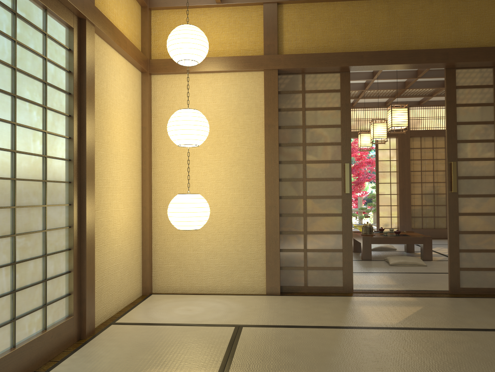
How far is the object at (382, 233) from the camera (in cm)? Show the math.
Opposite edges: (373, 233), (394, 233)
Physical size ≈ 35.7 cm
Size in pixels = 394 - 373 = 21 px
Focal length ≈ 430 px
Distance from the camera = focal length · physical size / size in pixels = 430 · 35.7 / 21 = 731.0 cm
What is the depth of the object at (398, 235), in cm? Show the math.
Opposite edges: (381, 235), (407, 234)
Physical size ≈ 39.6 cm
Size in pixels = √((407 - 381)² + (235 - 234)²) = 26 px
Distance from the camera = focal length · physical size / size in pixels = 430 · 39.6 / 26 = 654.9 cm
